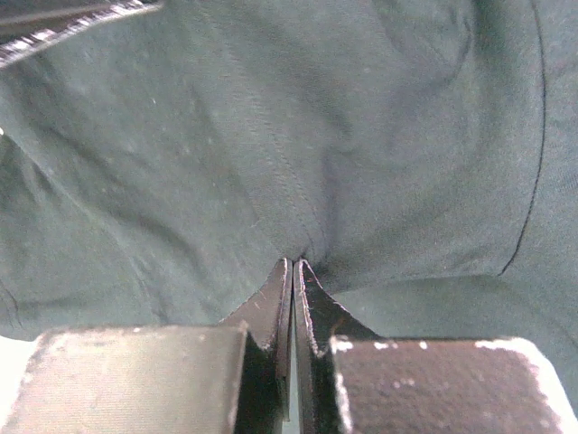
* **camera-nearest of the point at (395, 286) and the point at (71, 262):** the point at (395, 286)
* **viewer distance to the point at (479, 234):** 0.154 meters
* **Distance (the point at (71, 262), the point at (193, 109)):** 0.147 meters
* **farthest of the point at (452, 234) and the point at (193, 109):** the point at (193, 109)
